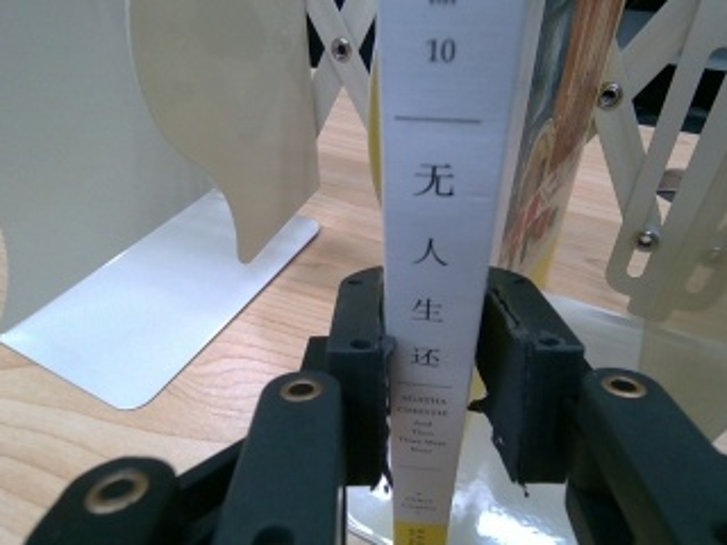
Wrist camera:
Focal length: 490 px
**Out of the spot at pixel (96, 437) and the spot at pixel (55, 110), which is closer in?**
The spot at pixel (96, 437).

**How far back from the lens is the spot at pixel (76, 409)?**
Approximately 19 centimetres.

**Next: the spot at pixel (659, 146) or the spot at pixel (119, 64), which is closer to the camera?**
The spot at pixel (659, 146).

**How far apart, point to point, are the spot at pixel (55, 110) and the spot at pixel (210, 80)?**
Approximately 8 centimetres.

